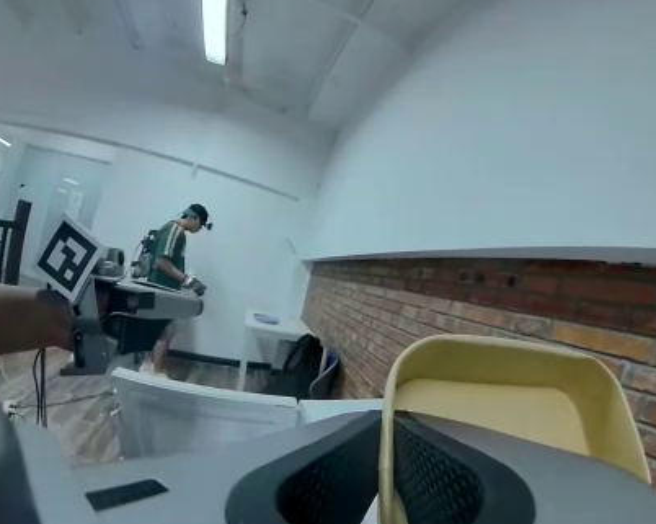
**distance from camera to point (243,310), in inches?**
111.3 inches.

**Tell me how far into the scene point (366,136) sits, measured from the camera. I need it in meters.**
1.863 meters.

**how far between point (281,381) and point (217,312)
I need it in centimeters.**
162.2 centimeters.

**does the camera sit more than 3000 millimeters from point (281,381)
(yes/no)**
No.

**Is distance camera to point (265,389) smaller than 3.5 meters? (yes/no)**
Yes.

